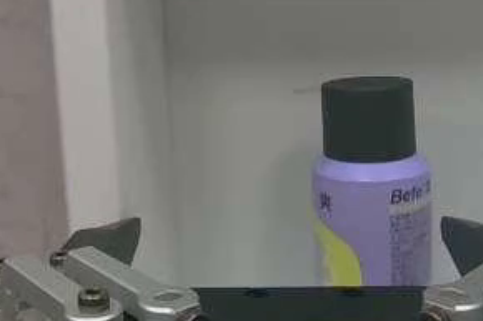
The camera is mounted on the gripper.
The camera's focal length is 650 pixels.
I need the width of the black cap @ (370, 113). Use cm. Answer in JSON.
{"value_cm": 3}
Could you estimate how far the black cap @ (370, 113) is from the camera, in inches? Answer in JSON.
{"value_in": 9}
